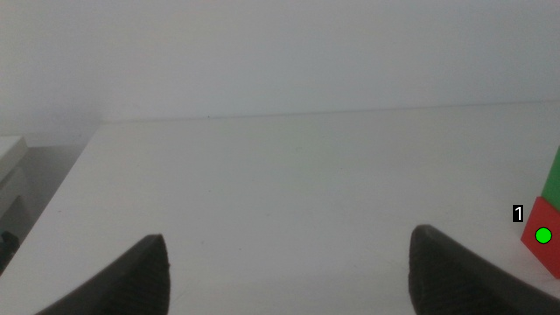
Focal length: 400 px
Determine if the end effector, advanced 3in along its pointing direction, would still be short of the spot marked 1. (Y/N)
Y
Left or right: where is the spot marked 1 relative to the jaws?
right
